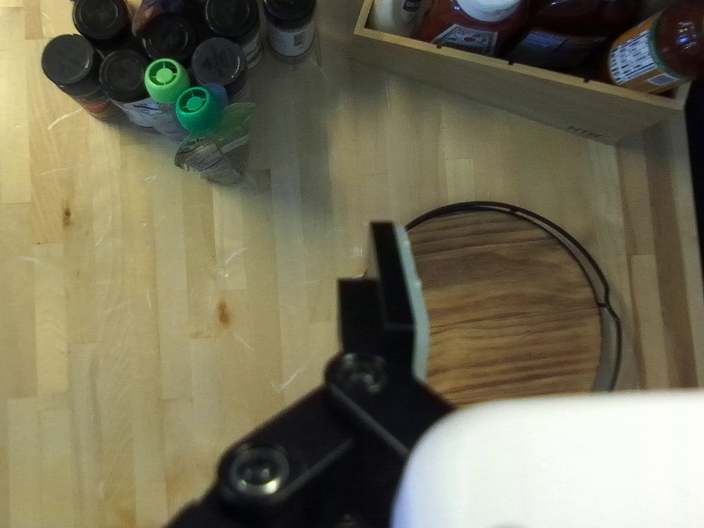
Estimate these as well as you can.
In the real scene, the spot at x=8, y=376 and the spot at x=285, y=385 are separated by 0.25 metres, point to point.
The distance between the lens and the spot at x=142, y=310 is 0.63 metres.
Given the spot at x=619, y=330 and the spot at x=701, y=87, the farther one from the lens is the spot at x=701, y=87.
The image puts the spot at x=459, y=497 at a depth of 0.07 metres.
